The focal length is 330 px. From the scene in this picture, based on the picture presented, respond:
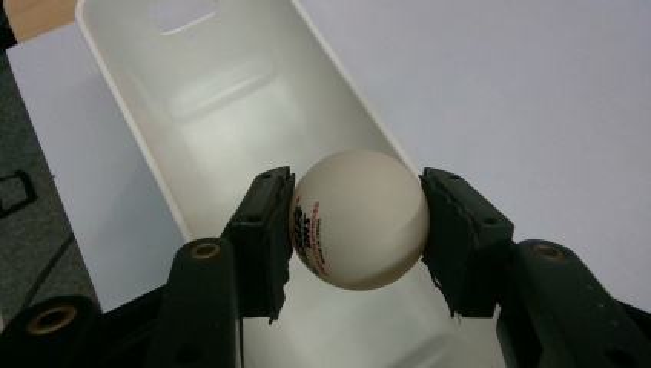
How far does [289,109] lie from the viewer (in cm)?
25.1

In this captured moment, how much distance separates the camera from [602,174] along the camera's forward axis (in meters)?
0.237

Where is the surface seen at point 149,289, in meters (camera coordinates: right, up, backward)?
(-0.114, -0.068, -0.215)

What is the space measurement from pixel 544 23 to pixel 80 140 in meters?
0.380

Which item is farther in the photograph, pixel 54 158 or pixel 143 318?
pixel 54 158

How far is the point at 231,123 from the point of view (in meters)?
0.247

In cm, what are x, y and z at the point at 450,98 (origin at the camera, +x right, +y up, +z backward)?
(9.6, 6.5, -25.4)

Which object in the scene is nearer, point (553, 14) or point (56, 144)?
point (56, 144)

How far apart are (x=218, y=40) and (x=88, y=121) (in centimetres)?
12.0

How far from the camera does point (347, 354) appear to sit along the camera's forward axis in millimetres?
204

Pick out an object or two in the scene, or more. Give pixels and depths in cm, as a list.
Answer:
- long white bin (231, 98): 25.3 cm
- white ball (358, 220): 7.0 cm

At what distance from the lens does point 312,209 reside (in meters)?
0.073

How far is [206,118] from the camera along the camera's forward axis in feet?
0.814

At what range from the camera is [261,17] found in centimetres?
22.0

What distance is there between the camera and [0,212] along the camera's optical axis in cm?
89.1

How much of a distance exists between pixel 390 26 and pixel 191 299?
0.274 metres

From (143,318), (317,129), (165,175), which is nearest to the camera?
(143,318)

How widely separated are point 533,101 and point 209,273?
27.5 centimetres
